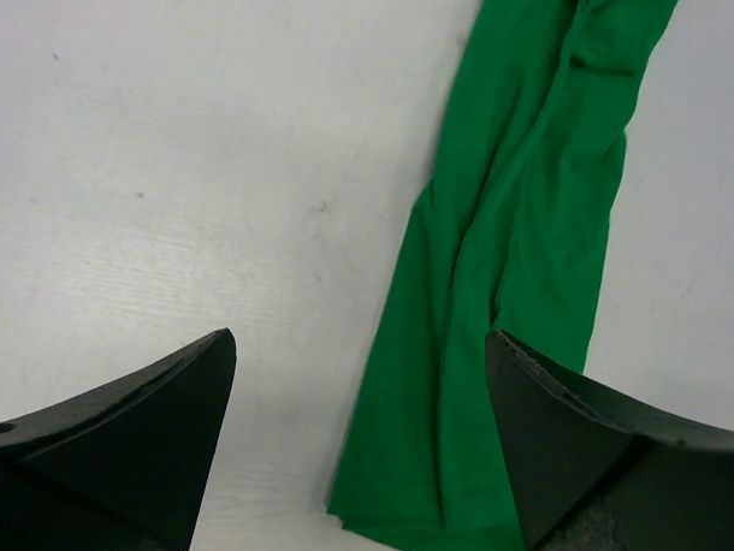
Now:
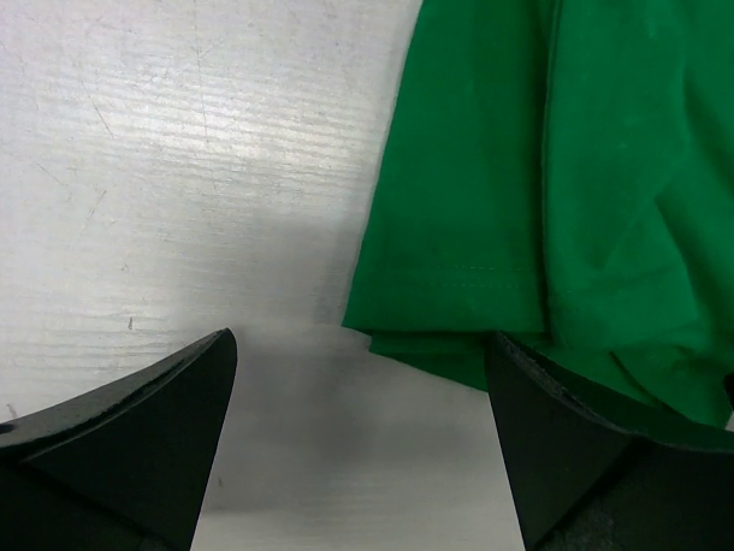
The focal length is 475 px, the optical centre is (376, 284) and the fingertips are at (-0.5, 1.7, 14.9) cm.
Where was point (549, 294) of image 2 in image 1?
[442, 498]
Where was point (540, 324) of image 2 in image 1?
[438, 515]
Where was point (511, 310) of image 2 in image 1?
[422, 507]
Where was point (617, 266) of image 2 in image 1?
[477, 480]
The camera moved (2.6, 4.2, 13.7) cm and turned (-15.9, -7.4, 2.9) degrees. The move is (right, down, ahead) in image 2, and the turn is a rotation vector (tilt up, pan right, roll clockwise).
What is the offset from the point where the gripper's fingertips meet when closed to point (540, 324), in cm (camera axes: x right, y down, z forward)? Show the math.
In image 1: (438, 515)
Lens distortion: too large to triangulate
Estimated depth ≈ 15.0 cm
Right of the camera = (x - centre x) · depth / focal length = (540 - 376) · 15.0 / 475 = 5.2 cm
Down from the camera = (y - centre y) · depth / focal length = (324 - 284) · 15.0 / 475 = 1.3 cm
From the fingertips = (right, down, depth) - fingertips = (5.2, 1.3, 15.0) - (-0.5, 1.7, 14.9) = (5.7, -0.4, 0.1) cm
Between the fingers? no
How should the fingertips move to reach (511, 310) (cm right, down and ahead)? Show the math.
In image 1: (422, 507)
Lens distortion: too large to triangulate
Estimated depth ≈ 14.9 cm
Right of the camera = (x - centre x) · depth / focal length = (511 - 376) · 14.9 / 475 = 4.2 cm
Down from the camera = (y - centre y) · depth / focal length = (310 - 284) · 14.9 / 475 = 0.8 cm
From the fingertips = (right, down, depth) - fingertips = (4.2, 0.8, 14.9) - (-0.5, 1.7, 14.9) = (4.7, -0.9, 0.0) cm
Between the fingers? maybe
